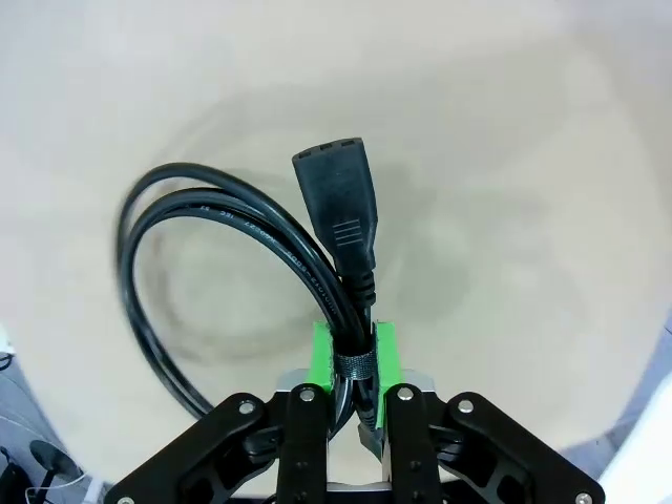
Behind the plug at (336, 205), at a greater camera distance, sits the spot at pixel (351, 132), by seven centimetres.
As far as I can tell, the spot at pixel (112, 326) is twenty-two centimetres from the camera.
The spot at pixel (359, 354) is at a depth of fourteen centimetres.
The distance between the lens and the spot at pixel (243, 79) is seventeen centimetres.
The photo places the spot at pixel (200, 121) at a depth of eighteen centimetres.
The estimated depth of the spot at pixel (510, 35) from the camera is seventeen centimetres.
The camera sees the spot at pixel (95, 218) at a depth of nineteen centimetres.
